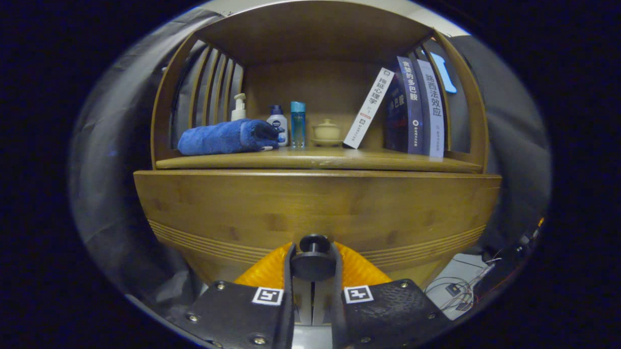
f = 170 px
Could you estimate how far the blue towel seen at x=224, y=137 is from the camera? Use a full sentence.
In camera coordinates, the blue towel seen at x=224, y=137 has a depth of 22.6 centimeters.
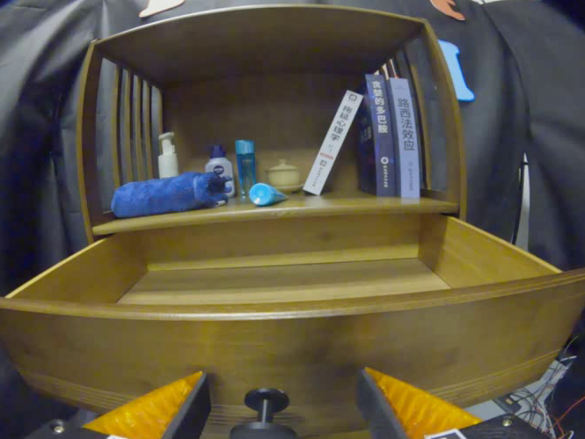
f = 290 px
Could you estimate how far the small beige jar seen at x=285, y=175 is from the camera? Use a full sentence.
In camera coordinates, the small beige jar seen at x=285, y=175 has a depth of 59.2 centimeters.
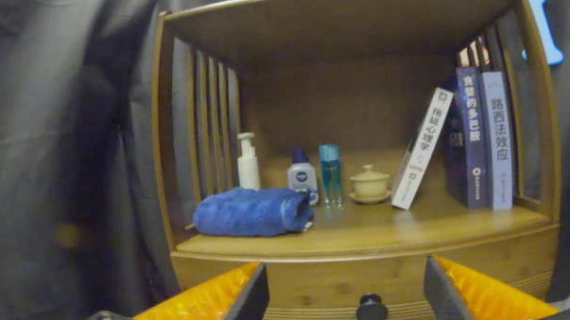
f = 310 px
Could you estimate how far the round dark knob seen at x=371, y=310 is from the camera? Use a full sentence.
In camera coordinates, the round dark knob seen at x=371, y=310 has a depth of 32.8 centimeters.
